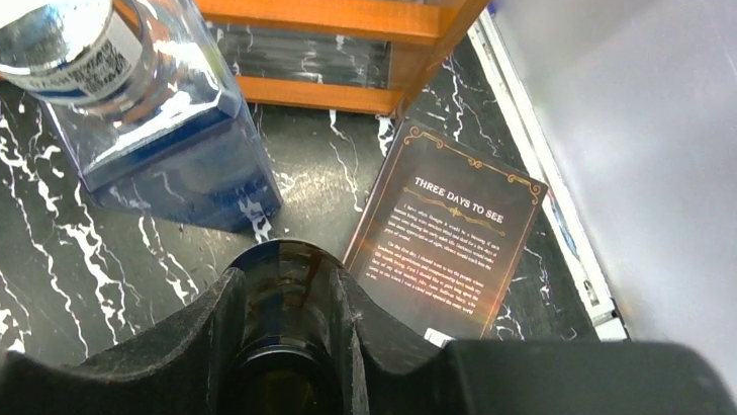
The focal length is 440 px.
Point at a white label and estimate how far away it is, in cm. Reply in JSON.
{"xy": [86, 80], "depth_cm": 9.2}
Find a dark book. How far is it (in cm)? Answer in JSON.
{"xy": [435, 250], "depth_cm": 38.4}
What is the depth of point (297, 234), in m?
0.394
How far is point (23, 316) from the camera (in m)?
0.385
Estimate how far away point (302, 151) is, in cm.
39.8
